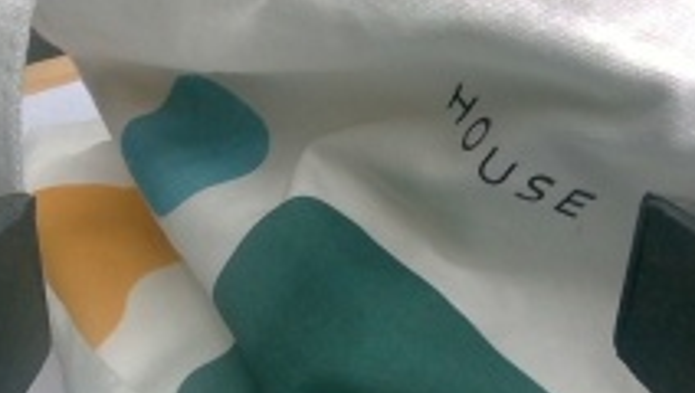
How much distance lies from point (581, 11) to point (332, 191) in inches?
3.27

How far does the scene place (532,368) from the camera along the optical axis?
0.183m

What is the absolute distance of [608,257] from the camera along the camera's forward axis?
0.173 m

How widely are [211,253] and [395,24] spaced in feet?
0.293

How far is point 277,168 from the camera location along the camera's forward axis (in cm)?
21.0

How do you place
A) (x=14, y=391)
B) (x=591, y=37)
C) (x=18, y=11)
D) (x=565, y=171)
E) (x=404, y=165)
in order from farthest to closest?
(x=404, y=165), (x=565, y=171), (x=591, y=37), (x=18, y=11), (x=14, y=391)

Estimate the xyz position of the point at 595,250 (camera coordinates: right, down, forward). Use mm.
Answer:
(58, 13, 173)

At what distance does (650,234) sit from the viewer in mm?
99

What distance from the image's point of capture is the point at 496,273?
18.8 centimetres

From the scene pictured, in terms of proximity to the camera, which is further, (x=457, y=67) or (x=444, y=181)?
(x=444, y=181)

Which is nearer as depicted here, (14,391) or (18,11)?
(14,391)

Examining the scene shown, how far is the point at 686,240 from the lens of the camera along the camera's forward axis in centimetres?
9.2

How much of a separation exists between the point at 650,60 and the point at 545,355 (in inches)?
3.12

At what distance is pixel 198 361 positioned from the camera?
21.3 cm

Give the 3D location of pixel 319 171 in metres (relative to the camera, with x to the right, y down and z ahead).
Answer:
(-0.008, -0.007, 0.204)

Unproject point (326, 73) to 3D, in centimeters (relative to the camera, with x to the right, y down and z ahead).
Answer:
(-0.6, -3.1, 18.3)

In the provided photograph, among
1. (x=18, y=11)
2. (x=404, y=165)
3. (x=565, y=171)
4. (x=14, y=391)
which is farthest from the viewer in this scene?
(x=404, y=165)

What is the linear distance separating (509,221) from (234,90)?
0.088 metres

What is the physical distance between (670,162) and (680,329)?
56 mm

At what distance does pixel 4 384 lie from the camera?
0.272 feet

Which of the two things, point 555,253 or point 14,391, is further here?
point 555,253

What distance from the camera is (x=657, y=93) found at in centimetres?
14.1
